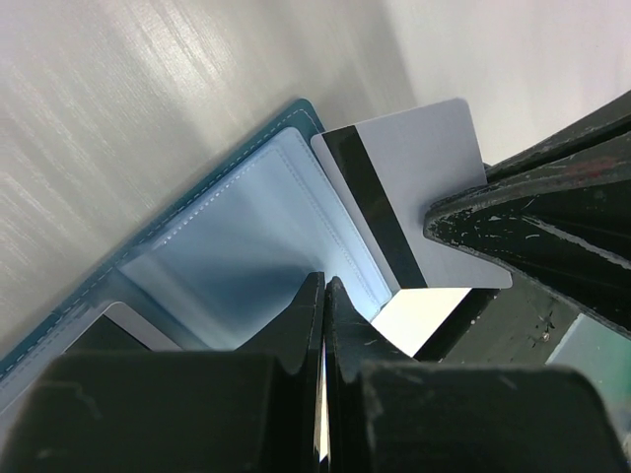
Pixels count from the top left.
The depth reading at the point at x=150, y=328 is 11.7 cm.
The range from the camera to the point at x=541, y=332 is 29.1 cm.
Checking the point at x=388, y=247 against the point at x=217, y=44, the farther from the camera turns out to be the point at x=388, y=247.
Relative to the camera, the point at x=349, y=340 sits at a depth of 8.5 cm.
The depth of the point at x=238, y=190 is 12.3 cm.
